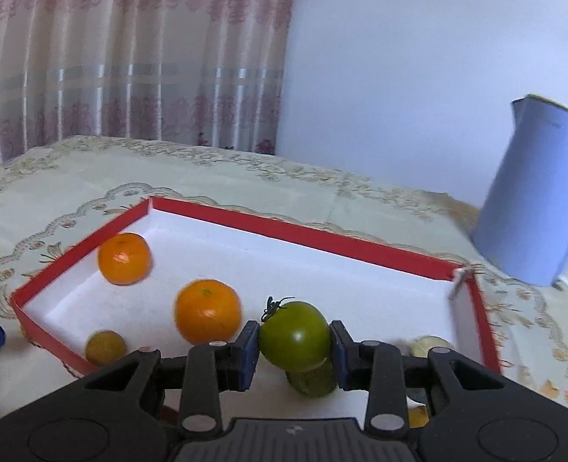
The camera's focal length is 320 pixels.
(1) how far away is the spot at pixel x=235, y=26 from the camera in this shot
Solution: Roughly 998 mm
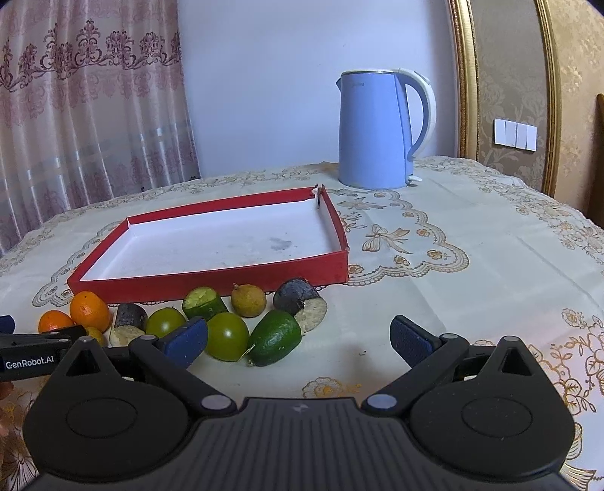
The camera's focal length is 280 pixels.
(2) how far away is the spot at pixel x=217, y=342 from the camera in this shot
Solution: Roughly 182 mm
